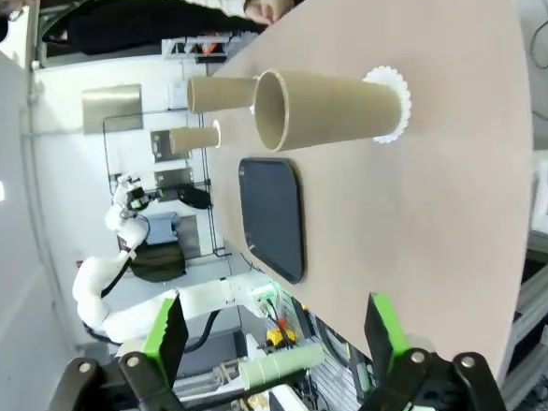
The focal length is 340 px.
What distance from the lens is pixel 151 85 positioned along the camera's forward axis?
412.3cm

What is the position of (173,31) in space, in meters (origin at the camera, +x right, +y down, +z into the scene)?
(-0.734, -1.280, 2.195)

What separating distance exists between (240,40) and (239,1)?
99.33 inches

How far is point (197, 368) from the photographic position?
16.596 ft

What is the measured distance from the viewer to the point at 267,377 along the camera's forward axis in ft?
2.84

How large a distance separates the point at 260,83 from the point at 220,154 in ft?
2.64

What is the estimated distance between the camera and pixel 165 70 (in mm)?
4167

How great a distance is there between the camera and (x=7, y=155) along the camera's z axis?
9.213 feet

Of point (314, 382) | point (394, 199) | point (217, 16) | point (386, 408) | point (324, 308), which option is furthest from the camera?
point (217, 16)

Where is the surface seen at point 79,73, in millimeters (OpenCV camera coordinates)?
(-2556, -1752, 3740)

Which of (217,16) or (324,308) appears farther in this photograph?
(217,16)

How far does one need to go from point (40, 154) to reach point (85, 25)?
252.4 centimetres

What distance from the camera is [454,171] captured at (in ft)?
1.05

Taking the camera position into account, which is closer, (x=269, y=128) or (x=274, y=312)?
(x=269, y=128)

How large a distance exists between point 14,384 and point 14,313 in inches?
28.95

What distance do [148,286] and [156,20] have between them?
3402 mm

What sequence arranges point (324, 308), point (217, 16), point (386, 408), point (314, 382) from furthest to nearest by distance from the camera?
1. point (217, 16)
2. point (314, 382)
3. point (324, 308)
4. point (386, 408)

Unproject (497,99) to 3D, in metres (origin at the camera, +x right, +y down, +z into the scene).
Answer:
(0.207, -0.098, 0.256)

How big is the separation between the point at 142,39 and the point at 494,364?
267.3 cm

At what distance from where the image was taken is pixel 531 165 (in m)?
0.24

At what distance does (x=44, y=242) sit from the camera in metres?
3.67

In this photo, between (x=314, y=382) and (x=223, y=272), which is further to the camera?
(x=223, y=272)

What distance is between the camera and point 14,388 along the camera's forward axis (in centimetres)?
195.7
